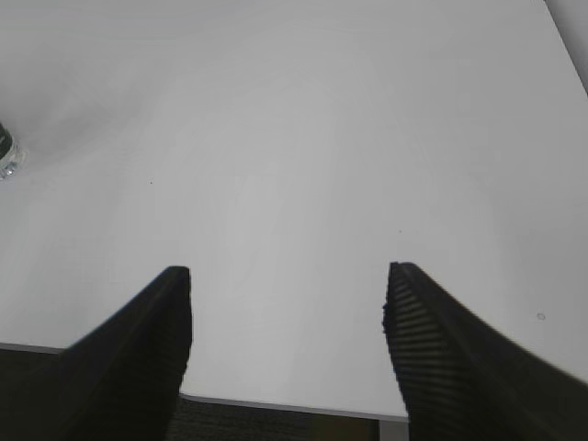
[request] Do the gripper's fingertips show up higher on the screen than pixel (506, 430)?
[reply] yes
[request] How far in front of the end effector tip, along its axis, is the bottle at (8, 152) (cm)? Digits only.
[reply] 30.5
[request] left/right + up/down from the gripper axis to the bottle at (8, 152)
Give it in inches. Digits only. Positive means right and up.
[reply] -10.0, -2.2
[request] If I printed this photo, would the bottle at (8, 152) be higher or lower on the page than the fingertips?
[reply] higher
